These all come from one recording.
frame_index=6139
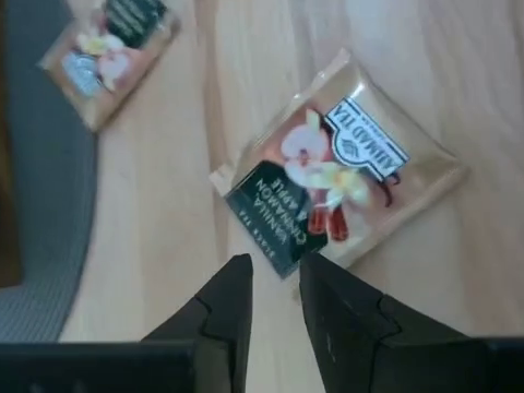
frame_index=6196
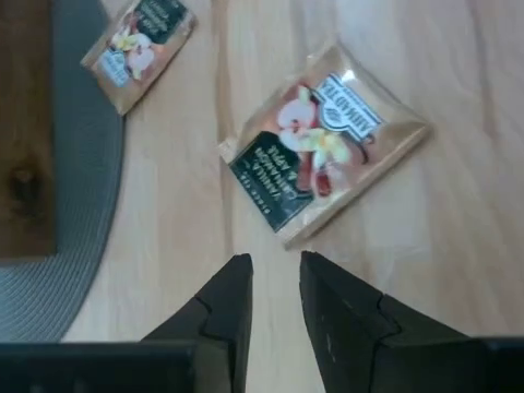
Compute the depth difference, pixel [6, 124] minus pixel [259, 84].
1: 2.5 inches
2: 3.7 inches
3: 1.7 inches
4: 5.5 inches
1
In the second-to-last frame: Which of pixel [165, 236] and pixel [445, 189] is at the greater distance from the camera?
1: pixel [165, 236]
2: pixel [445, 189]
1
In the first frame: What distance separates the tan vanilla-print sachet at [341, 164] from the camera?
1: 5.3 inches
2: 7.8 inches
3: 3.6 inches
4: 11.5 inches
1
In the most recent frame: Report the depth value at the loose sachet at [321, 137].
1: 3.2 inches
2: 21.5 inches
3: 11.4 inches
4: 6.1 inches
4
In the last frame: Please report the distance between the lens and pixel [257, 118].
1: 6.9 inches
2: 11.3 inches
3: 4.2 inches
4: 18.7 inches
1
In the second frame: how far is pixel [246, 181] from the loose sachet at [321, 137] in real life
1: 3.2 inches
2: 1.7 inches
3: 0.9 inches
2
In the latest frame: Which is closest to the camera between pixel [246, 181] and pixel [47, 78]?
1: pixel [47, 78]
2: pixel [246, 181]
2
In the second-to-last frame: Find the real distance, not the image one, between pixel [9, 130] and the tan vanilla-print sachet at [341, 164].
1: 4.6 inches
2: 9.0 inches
2
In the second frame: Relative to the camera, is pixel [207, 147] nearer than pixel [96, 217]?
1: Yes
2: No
1
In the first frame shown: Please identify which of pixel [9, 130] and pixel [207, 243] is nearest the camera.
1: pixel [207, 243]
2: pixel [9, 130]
1
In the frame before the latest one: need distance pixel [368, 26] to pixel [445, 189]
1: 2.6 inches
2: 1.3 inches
1
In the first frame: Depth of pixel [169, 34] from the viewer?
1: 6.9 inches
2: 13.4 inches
1
